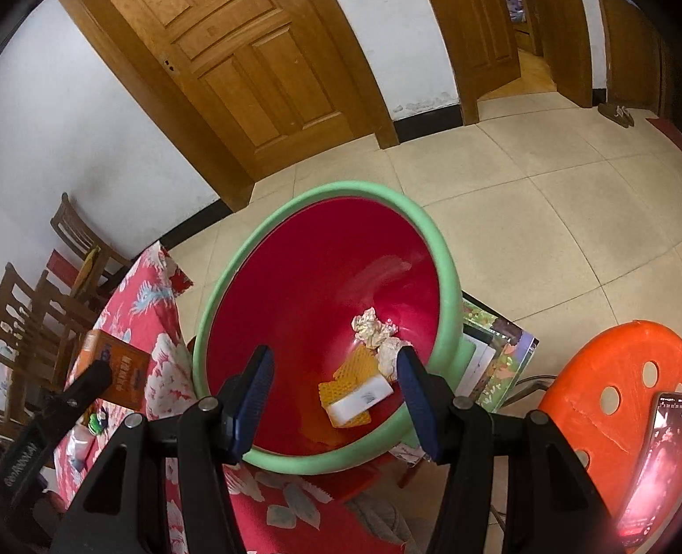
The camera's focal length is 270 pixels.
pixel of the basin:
(219, 298)
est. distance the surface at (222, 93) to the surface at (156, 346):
138.1 cm
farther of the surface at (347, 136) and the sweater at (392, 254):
not in view
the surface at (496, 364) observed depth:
33.2 cm
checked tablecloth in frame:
NO
